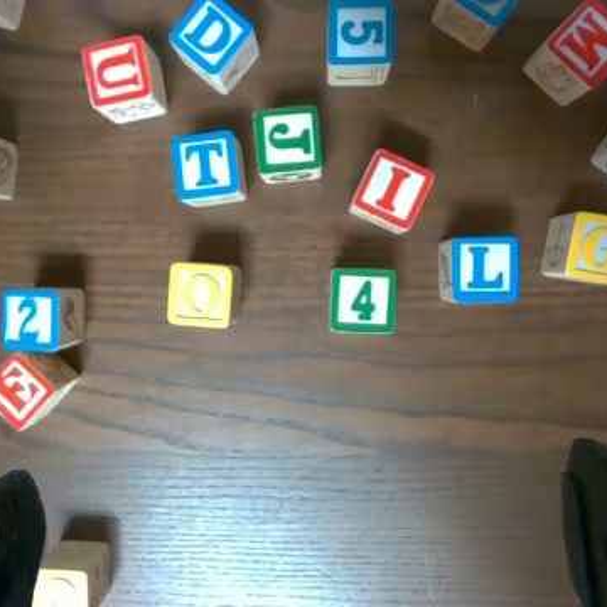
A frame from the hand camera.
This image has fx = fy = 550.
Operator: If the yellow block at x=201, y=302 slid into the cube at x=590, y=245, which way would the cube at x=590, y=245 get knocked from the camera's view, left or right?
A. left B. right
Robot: B
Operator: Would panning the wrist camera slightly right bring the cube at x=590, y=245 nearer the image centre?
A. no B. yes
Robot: B
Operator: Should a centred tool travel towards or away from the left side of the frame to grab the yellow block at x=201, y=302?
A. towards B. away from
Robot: A
